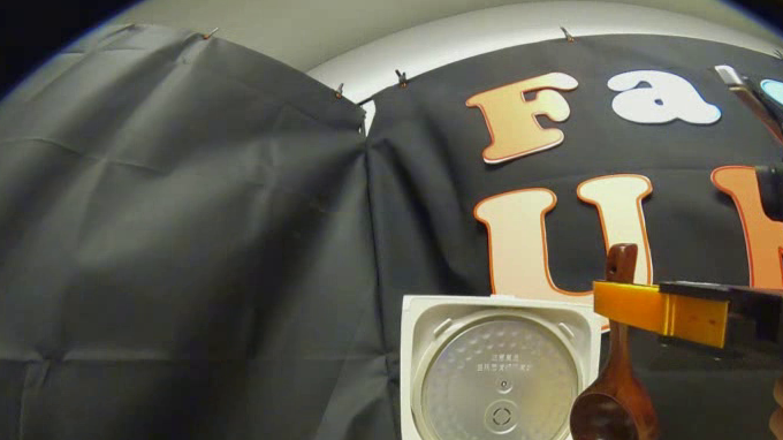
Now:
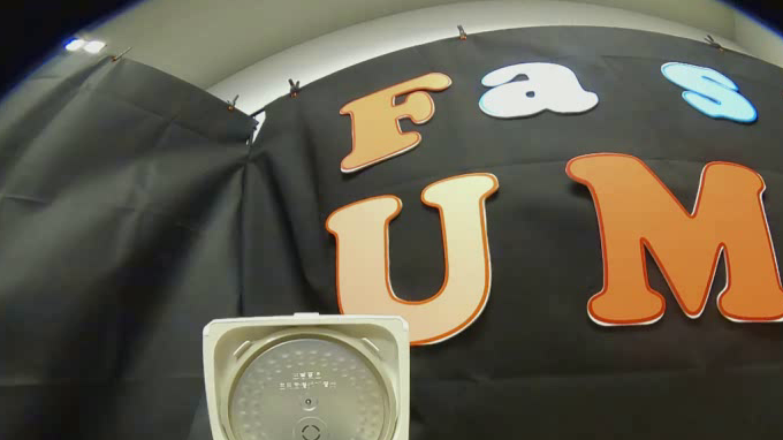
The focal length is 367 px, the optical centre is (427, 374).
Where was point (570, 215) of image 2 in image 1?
[718, 222]
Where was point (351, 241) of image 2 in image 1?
[504, 231]
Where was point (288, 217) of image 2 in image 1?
[422, 204]
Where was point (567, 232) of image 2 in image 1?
[715, 236]
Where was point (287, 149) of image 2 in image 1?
[411, 137]
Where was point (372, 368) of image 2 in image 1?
[566, 353]
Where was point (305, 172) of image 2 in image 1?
[438, 161]
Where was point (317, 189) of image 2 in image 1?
[454, 179]
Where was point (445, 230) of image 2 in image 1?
[604, 226]
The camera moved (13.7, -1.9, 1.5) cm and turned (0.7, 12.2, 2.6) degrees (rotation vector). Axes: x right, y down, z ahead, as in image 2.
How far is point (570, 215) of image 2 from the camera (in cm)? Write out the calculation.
Match in image 1: (718, 222)
Lens distortion: too large to triangulate
Estimated depth ≈ 46.5 cm
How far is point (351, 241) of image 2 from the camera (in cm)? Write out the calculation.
Match in image 1: (504, 231)
Lens distortion: too large to triangulate
Estimated depth ≈ 63.3 cm
